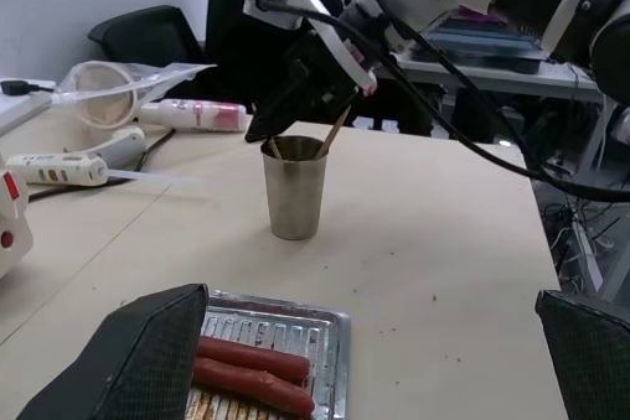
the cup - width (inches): 2
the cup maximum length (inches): 4
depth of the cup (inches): 17
